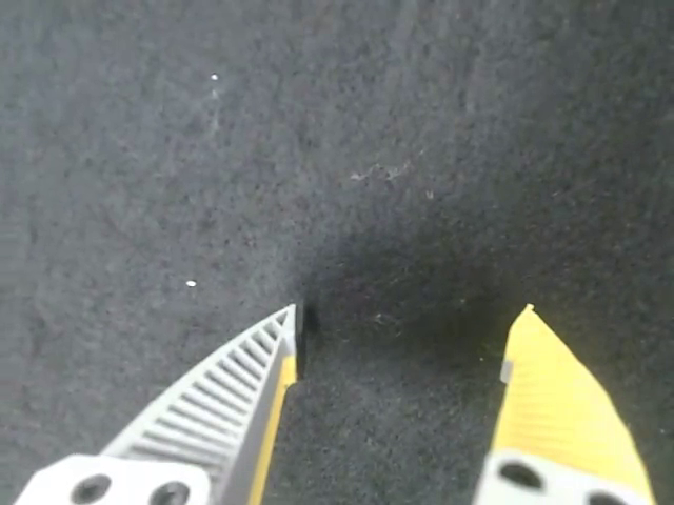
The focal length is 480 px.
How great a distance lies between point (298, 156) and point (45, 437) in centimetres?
11.1

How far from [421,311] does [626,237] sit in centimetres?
5.2

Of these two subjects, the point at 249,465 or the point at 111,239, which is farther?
the point at 111,239

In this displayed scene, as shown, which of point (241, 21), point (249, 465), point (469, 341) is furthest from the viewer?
point (469, 341)

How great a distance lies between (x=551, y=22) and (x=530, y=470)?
0.292 feet

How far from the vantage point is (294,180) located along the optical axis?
11.5 centimetres

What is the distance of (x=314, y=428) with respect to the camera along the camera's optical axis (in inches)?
5.33

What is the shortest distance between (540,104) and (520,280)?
42 millimetres

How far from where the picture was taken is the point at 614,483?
0.069 m

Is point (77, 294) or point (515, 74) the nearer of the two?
point (515, 74)

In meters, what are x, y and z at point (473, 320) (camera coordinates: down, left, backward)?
(0.019, -0.038, -0.124)

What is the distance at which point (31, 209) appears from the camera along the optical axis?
12.0 centimetres

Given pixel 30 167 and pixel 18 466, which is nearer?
pixel 30 167

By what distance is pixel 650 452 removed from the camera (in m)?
0.135

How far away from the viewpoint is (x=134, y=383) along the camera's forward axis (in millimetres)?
134

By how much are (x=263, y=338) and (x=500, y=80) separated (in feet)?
0.255

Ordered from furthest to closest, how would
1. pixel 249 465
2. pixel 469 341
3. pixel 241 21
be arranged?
pixel 469 341 → pixel 241 21 → pixel 249 465

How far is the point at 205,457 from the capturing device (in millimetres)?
77

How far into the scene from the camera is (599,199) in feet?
0.373

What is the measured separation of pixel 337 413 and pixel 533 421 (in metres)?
0.062

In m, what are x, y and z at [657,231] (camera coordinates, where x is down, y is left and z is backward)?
(-0.004, -0.080, -0.116)

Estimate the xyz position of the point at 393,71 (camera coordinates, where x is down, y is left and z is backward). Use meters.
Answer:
(-0.039, -0.015, -0.107)

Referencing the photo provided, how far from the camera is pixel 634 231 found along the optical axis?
11.6 centimetres
